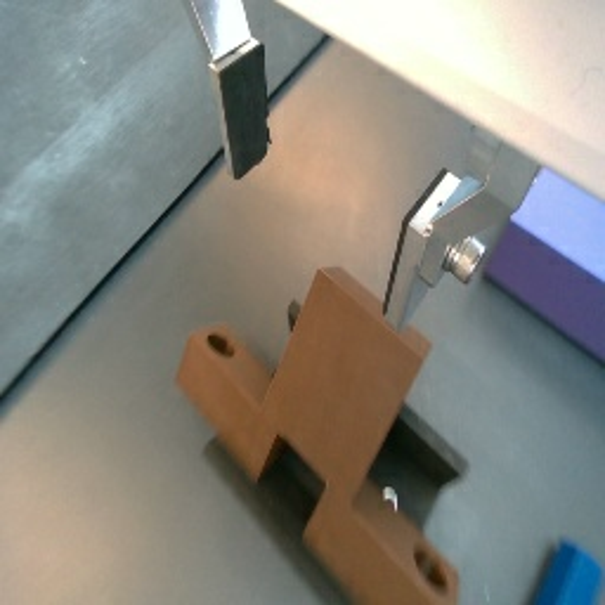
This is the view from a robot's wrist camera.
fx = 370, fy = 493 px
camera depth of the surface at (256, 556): 224 mm
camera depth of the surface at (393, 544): 182 mm
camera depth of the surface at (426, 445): 197 mm
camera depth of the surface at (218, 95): 143 mm
